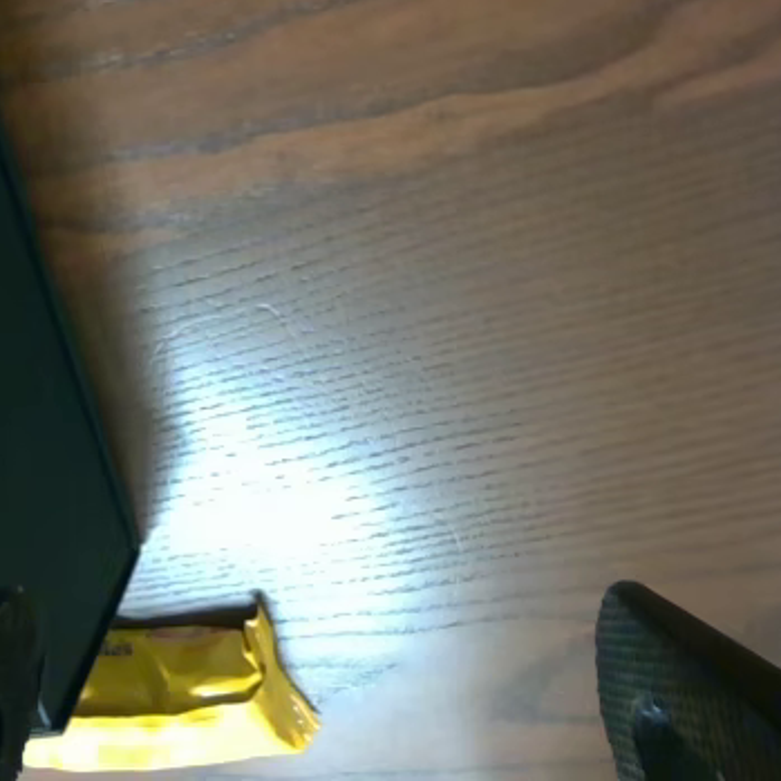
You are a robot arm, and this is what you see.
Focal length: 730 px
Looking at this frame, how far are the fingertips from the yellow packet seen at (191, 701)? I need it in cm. 18.6
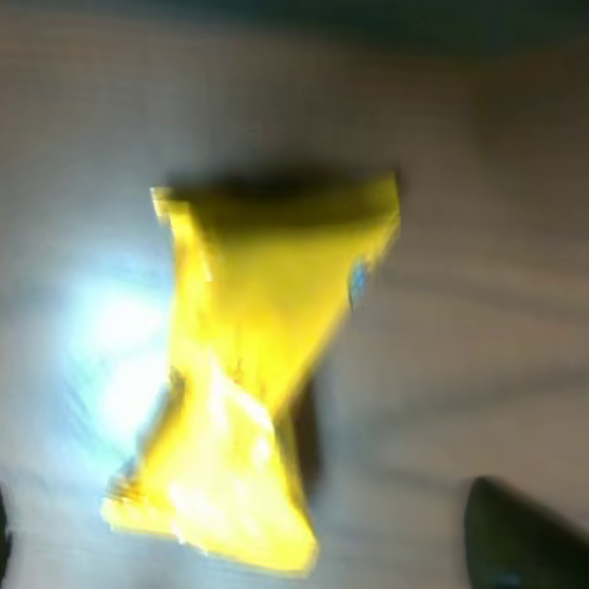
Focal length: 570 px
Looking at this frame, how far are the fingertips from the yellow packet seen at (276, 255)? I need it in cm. 6.6
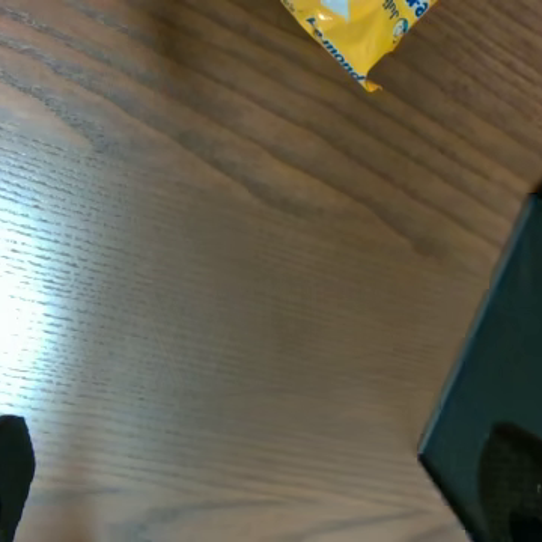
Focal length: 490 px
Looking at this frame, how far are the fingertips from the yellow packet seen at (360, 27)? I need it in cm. 15.1
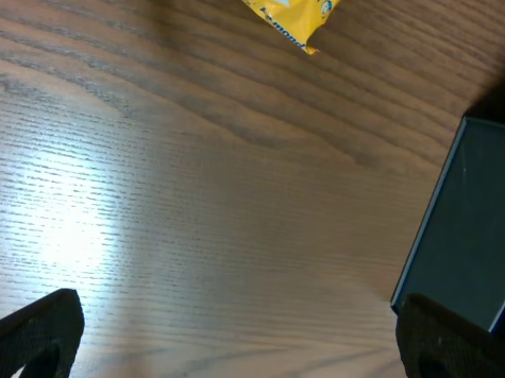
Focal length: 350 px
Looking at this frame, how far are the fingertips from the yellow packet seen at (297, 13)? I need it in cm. 15.0
